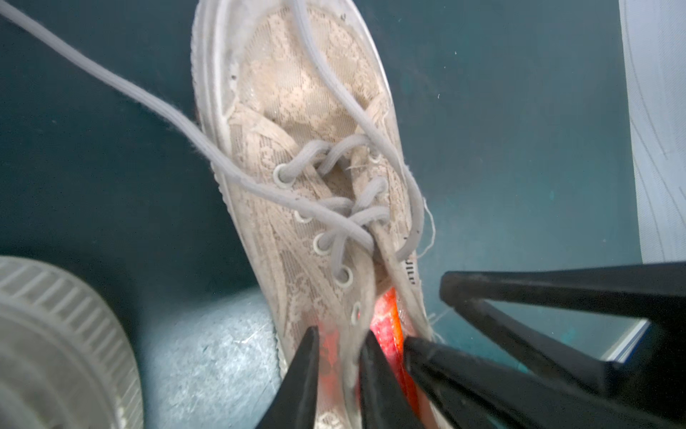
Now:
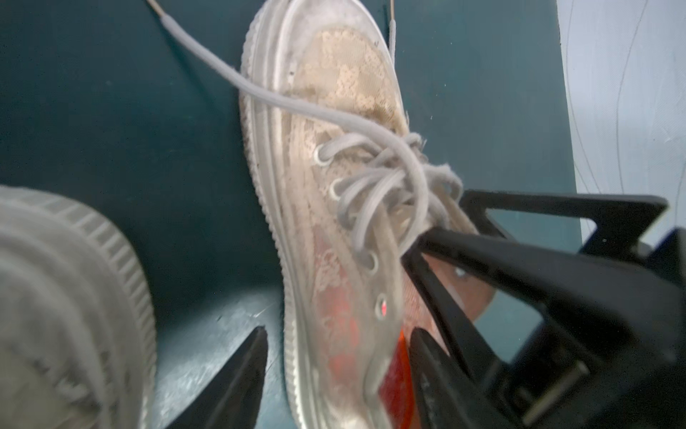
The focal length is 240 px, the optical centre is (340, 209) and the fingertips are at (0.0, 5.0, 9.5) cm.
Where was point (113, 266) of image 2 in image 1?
[65, 329]
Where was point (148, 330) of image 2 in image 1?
[123, 377]
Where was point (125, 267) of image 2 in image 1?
[85, 323]
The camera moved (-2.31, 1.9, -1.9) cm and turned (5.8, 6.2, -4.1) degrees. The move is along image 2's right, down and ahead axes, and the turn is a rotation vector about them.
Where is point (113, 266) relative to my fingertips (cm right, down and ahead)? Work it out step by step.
Match in image 1: (65, 329)
Lens distortion: small
Without the rotation = (65, 329) rotated by (-5.8, -6.2, 4.1) degrees = (-36, 357)
Shift in x = -36 - 113 = -149 px
Pixels from centre = -36 - 340 = -376 px
Depth = (focal length * move right - pixels from centre * move ahead) / shift = (240 * (-2.31) - (-376) * (-1.9)) / (-149) = (-554.4 - 714.4) / (-149) = -1268.8 / (-149) = 8.5 cm
Right of the camera = (x - centre x) * depth / focal length = (113 - 340) * 8.5 / 240 = -8.0 cm
Down from the camera = (y - centre y) * depth / focal length = (266 - 209) * 8.5 / 240 = 2.0 cm
Offset = (right, down, depth) - fingertips = (-8.0, 2.0, 8.5) - (0.0, 5.0, 9.5) = (-8.0, -3.0, -1.0) cm
Between the fingers? no
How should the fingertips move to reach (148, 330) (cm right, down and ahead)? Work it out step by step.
Match in image 1: (123, 377)
Lens distortion: small
Without the rotation = (123, 377) rotated by (-5.8, -6.2, 4.1) degrees = (32, 420)
Shift in x = 32 - 148 = -116 px
Pixels from centre = 32 - 340 = -308 px
Depth = (focal length * move right - pixels from centre * move ahead) / shift = (240 * (-2.31) - (-308) * (-1.9)) / (-116) = (-554.4 - 585.2) / (-116) = -1139.6 / (-116) = 9.8 cm
Right of the camera: about -7.9 cm
Down from the camera: about 4.6 cm
Offset = (right, down, depth) - fingertips = (-7.9, 4.6, 9.8) - (0.0, 5.0, 9.5) = (-7.9, -0.4, 0.3) cm
Between the fingers? no
